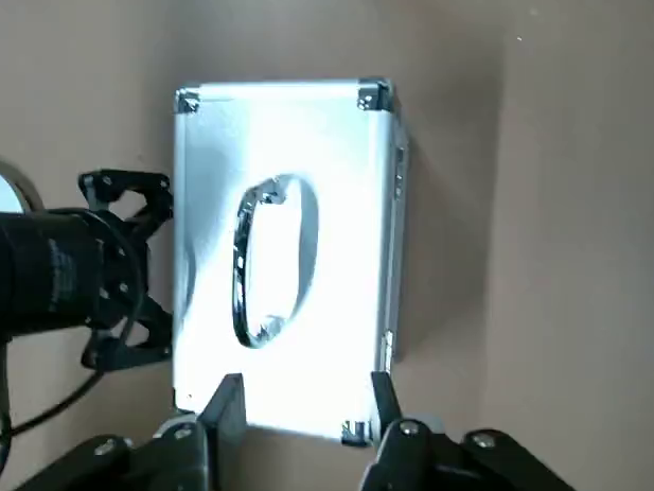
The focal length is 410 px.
Camera-to-point (x=565, y=276) range (metres)? No need to be exact. Answer: 0.38 metres
Distance from point (x=565, y=276) to point (x=263, y=217) (metres)? No need to be exact. Answer: 0.29 metres
Could you work out the distance between point (x=409, y=309) and point (x=151, y=83) (metres)? No need to be exact. Answer: 0.38 metres
